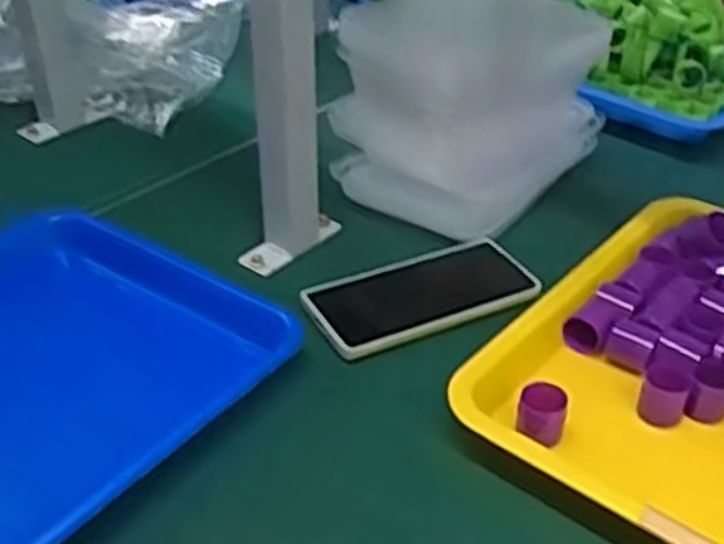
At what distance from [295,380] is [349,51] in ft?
0.891

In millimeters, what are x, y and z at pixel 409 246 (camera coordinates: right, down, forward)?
(38, -20, 728)

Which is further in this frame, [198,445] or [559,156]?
[559,156]

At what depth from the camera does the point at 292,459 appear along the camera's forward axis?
1.747ft

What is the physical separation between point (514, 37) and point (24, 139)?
1.379 feet

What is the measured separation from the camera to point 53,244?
64.0 centimetres

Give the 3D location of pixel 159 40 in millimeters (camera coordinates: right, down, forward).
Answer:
(-213, -243, 993)

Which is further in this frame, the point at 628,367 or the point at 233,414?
the point at 628,367

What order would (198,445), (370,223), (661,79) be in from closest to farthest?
(198,445)
(370,223)
(661,79)

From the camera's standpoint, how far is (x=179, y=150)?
0.821 m

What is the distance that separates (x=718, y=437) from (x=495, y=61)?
31.2cm

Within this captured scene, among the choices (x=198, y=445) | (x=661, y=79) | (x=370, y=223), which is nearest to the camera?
(x=198, y=445)

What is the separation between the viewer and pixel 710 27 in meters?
0.890

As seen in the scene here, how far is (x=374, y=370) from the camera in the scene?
601mm

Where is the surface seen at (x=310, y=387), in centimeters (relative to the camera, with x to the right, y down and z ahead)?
(-3.2, 7.2, 57.7)

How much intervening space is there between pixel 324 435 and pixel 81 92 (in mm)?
446

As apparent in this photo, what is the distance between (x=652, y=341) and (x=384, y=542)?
0.729 ft

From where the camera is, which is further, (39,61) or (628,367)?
(39,61)

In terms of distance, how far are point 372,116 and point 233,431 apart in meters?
0.303

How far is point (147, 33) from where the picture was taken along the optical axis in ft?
3.233

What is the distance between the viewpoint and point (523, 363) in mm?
583

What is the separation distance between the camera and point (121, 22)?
96.6 cm

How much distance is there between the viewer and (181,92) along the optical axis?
2.802ft
